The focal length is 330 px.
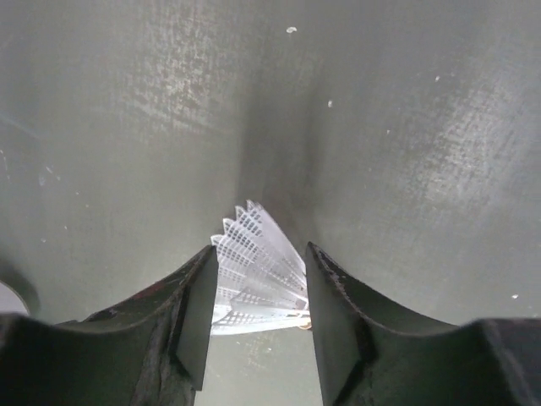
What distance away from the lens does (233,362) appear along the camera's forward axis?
0.744ft

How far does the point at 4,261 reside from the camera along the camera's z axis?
0.23 meters

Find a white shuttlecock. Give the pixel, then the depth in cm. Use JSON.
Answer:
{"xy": [258, 283], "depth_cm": 17.3}

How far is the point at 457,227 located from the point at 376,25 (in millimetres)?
98

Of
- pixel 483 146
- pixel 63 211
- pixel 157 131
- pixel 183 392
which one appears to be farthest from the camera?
pixel 63 211

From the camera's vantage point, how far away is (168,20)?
144 mm

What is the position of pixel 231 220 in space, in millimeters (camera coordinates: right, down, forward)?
(-21, 8, 179)

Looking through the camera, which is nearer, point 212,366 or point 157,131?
point 157,131

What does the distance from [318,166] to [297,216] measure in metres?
0.03

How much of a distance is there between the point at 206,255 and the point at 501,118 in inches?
5.19

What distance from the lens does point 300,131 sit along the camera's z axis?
15.3cm

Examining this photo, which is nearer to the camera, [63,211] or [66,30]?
[66,30]

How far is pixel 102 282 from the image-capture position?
22.0cm

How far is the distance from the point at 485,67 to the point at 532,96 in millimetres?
22

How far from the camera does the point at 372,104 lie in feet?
0.47

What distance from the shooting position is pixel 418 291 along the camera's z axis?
17.6 cm

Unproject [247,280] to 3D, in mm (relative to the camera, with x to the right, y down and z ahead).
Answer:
(-12, 39, 173)

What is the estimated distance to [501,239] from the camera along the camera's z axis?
0.511 feet
